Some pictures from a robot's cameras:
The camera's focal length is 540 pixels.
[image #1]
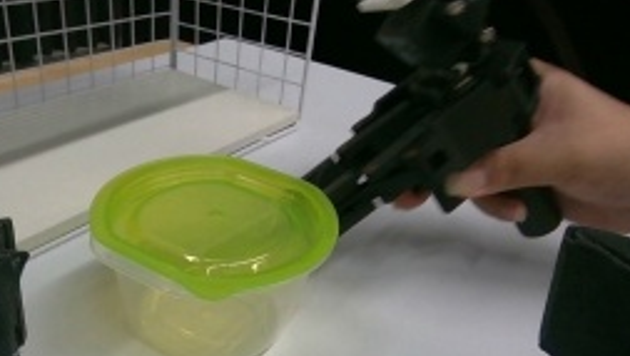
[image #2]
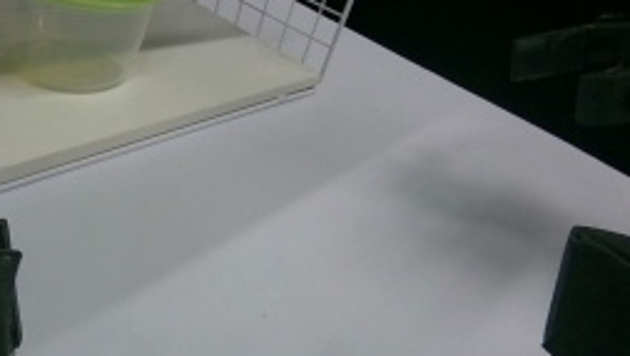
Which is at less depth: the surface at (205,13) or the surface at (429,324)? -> surface at (429,324)
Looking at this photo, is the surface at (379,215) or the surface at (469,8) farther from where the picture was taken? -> surface at (469,8)
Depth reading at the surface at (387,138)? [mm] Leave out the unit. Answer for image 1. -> 301
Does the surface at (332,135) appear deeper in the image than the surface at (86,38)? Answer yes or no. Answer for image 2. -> yes
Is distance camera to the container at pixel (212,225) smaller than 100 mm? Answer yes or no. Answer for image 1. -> no
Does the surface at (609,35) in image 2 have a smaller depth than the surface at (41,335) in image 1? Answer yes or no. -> no
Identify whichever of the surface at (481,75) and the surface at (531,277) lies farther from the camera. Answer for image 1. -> surface at (531,277)
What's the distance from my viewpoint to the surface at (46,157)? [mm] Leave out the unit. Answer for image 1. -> 344
